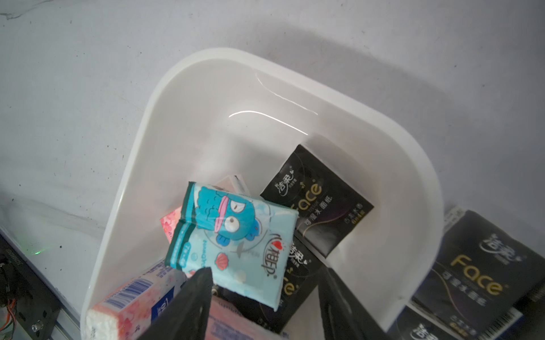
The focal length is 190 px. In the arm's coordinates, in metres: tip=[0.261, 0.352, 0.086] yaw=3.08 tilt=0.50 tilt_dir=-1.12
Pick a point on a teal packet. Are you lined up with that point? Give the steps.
Teal packet: at (233, 235)
Where the gripper would land: (270, 272)
Offset right in the picture ≈ -0.022 m
Offset up in the picture ≈ 0.017 m
Picture right, in the arm's axes = (cos(yaw), sin(yaw)) = (cos(3.08), sin(3.08)) = (-0.998, 0.062)
Picture up, in the arm's axes = (-sin(yaw), cos(yaw)) = (-0.062, -0.998)
Move = offset right × picture right + offset up × picture up = -0.022 × (-0.998, 0.062) + 0.017 × (-0.062, -0.998) = (0.021, -0.018) m
Goal = tip + move = (0.261, 0.352) + (0.021, -0.018) = (0.282, 0.334) m
Length of the move = √(0.021² + (-0.018)²) = 0.028 m
Lined up (within 0.02 m)? 0.028 ≥ 0.02, so no
